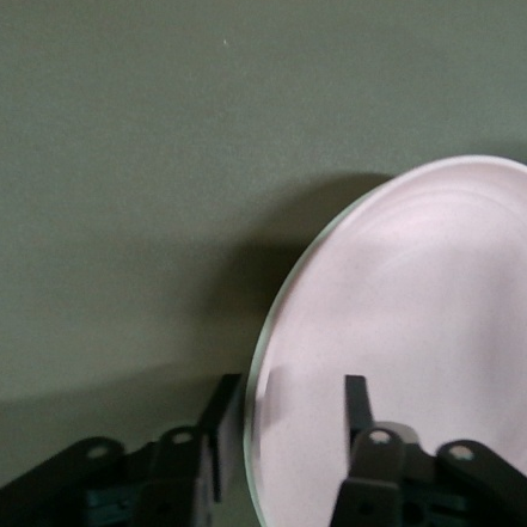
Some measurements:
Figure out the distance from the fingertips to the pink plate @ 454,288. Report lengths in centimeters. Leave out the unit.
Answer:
9
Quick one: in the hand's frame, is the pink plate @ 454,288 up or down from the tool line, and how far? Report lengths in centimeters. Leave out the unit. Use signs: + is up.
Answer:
4
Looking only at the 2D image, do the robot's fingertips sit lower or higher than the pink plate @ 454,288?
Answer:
lower
